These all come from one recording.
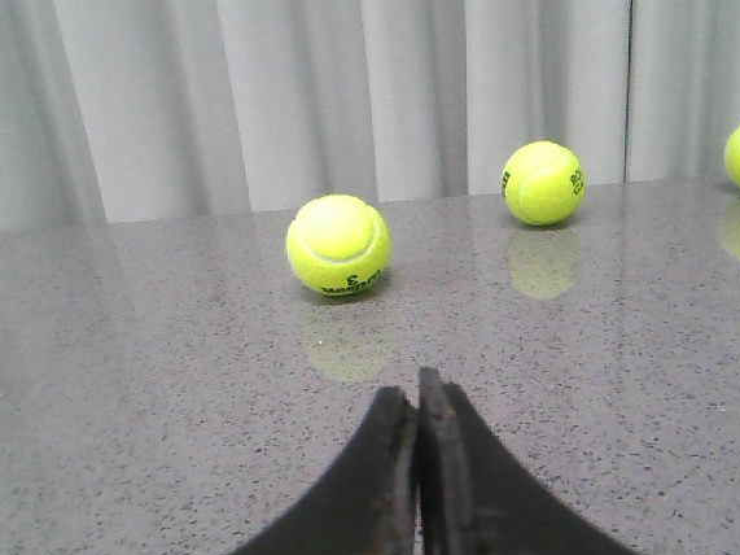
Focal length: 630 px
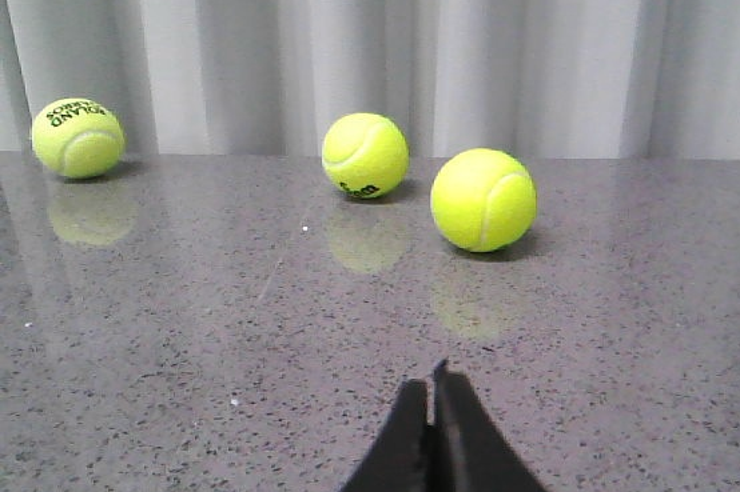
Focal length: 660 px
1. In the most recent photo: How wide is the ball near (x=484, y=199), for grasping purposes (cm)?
6.6 cm
